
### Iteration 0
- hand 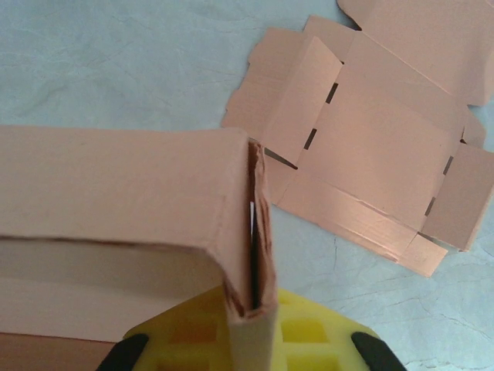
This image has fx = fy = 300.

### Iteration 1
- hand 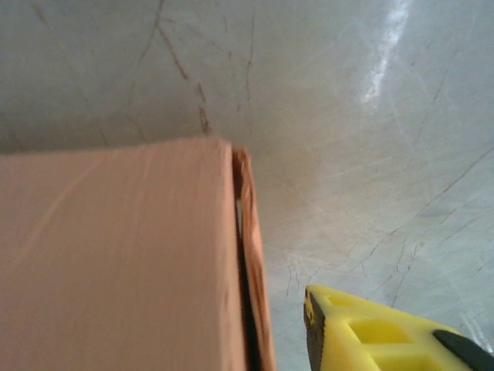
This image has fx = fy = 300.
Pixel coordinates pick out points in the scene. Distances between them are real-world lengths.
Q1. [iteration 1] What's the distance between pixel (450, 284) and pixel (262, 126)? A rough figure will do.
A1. 5 in

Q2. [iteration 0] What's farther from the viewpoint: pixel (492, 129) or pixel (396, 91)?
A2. pixel (492, 129)


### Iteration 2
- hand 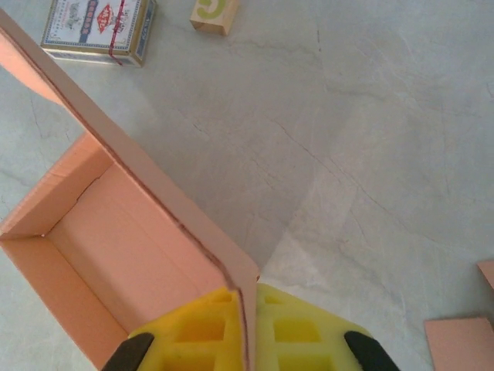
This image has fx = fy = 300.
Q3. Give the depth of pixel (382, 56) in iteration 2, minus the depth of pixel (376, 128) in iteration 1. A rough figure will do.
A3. 6 in

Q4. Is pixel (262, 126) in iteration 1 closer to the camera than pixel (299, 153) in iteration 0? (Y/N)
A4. Y

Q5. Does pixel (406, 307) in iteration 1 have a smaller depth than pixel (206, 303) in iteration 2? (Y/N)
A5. N

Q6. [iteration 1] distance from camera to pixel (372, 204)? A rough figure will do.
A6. 3 in

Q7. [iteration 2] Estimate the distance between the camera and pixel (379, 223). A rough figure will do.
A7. 8 in

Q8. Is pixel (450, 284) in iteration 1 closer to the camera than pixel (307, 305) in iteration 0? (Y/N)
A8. N

